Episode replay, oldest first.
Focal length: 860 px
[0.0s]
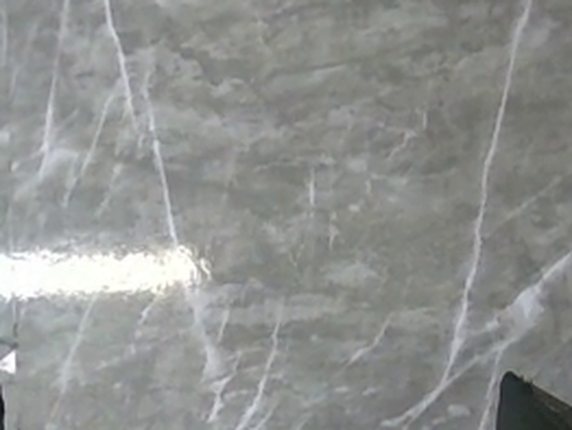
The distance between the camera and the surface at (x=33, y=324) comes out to fifteen inches.
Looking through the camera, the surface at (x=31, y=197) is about fifteen inches away.
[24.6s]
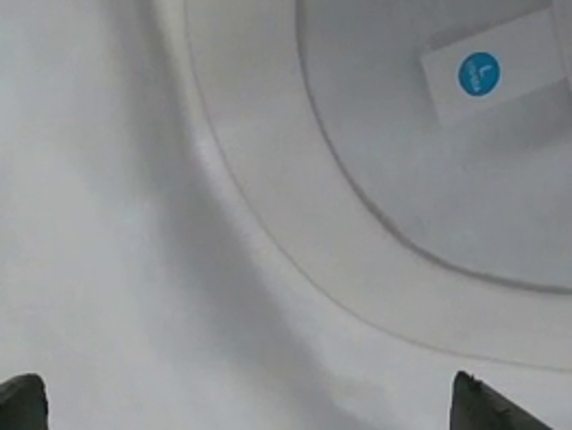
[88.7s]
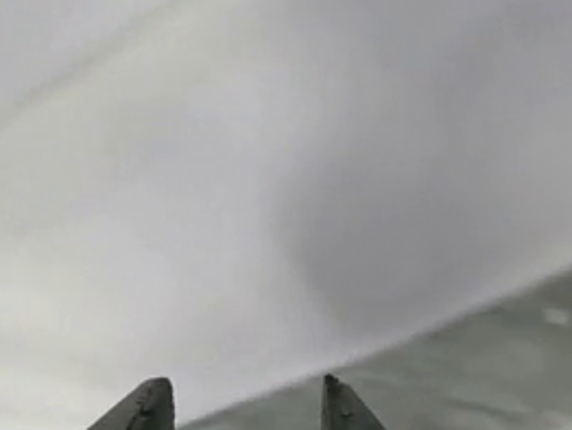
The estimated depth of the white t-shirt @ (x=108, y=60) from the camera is seven inches.
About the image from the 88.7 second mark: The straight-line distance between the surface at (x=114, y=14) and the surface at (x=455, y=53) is three inches.
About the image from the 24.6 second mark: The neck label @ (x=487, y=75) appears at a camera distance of seven inches.
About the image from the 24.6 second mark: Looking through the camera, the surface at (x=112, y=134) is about seven inches away.
